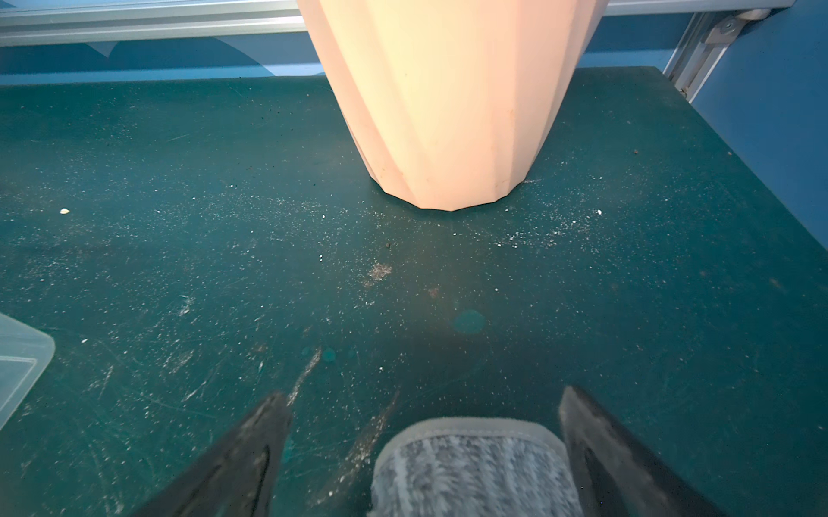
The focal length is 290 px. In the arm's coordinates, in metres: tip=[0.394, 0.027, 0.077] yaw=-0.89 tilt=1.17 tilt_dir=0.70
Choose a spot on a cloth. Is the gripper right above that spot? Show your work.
Cloth: pixel (470, 471)
Where the gripper would land: (431, 432)
Error right in the picture ≈ 0.015 m
Error up in the picture ≈ -0.012 m
Picture right, in the arm's axes = (cos(yaw), sin(yaw)) = (cos(-0.89), sin(-0.89)) = (0.629, -0.777)
Picture up, in the arm's axes = (-sin(yaw), cos(yaw)) = (0.777, 0.629)
Move = error right × picture right + error up × picture up = 0.015 × (0.629, -0.777) + (-0.012) × (0.777, 0.629) = (0.000, -0.019) m
Target = tip + move = (0.394, 0.027) + (0.000, -0.019) = (0.394, 0.008) m
Distance to move = √(0.000² + (-0.019)²) = 0.019 m
Lined up (within 0.02 m)? 0.019 < 0.02, so yes
